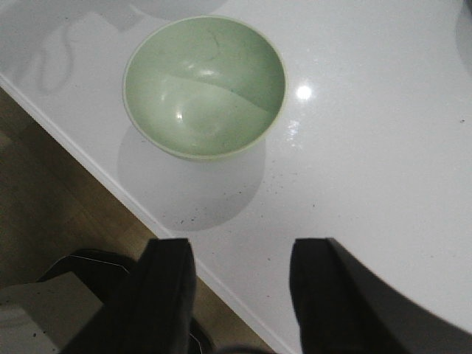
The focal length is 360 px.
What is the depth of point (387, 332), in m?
0.071
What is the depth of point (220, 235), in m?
0.314
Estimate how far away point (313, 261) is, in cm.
10.0
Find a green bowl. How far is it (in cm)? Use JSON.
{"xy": [203, 84], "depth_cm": 34.7}
